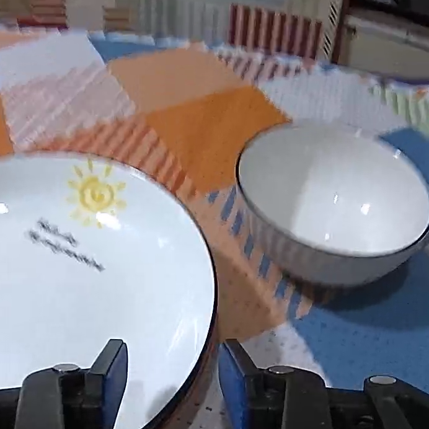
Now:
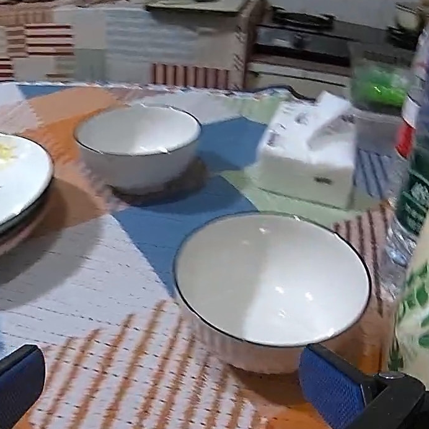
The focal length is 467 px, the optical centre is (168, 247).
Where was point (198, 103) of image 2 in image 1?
[352, 97]
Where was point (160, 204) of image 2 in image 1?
[359, 305]
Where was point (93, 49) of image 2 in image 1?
out of view
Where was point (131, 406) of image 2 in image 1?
out of view
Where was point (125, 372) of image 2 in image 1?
out of view
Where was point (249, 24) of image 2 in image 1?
out of view
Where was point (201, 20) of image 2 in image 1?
out of view
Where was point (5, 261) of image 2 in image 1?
hidden
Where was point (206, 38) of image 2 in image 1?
out of view
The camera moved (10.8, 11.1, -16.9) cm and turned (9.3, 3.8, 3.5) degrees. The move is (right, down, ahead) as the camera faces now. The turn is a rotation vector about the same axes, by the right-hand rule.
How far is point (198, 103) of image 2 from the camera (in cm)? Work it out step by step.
In image 1: (352, 97)
Lens distortion: too large to triangulate
Estimated depth: about 63.9 cm
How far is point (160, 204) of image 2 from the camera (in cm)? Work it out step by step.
In image 1: (359, 305)
Lens distortion: too large to triangulate
Estimated depth: about 43.2 cm
